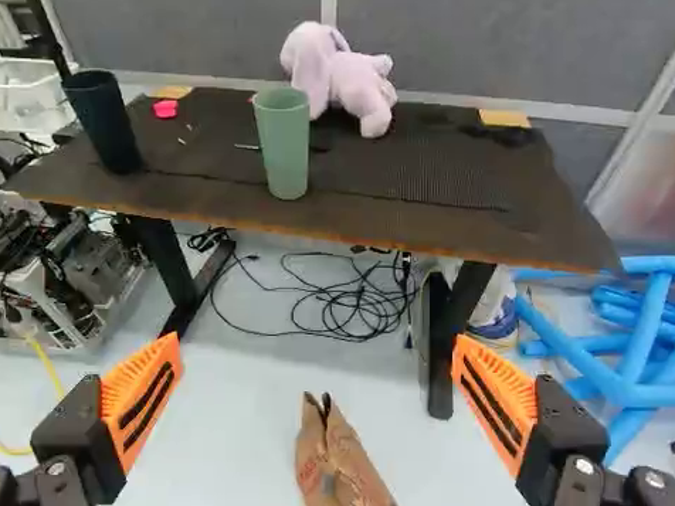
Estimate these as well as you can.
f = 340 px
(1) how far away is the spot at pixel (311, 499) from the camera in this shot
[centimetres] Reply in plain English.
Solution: That's 75.4 centimetres.
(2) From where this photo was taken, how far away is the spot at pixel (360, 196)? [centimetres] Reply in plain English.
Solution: I'd estimate 63.8 centimetres.
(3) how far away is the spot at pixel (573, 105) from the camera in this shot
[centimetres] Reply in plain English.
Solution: About 96.5 centimetres.
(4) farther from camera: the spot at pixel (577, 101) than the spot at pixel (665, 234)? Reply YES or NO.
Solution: NO.
